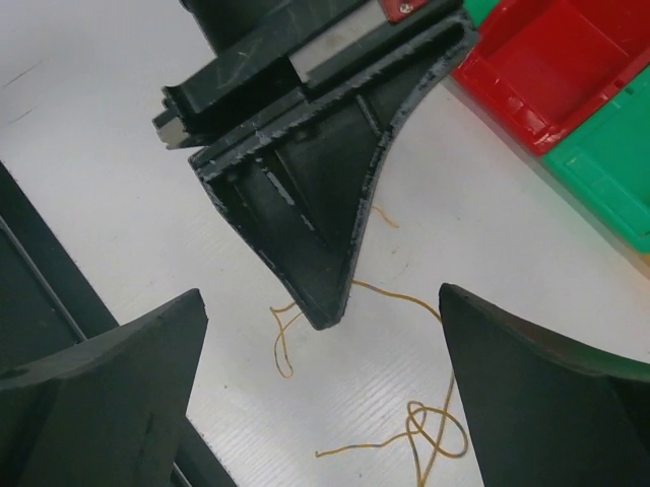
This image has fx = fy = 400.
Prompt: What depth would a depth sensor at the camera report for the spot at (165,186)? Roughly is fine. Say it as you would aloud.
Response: thirty-eight centimetres

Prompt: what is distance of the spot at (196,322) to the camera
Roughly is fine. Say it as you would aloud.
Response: fourteen centimetres

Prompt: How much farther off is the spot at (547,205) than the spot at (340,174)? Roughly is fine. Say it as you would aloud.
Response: twenty-four centimetres

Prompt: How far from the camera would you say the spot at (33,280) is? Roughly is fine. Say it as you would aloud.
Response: thirty-six centimetres

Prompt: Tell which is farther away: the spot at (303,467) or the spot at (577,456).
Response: the spot at (303,467)

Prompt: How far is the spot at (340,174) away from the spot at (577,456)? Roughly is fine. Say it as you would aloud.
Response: ten centimetres

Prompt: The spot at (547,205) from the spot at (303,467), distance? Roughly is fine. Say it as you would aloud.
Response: thirty-three centimetres

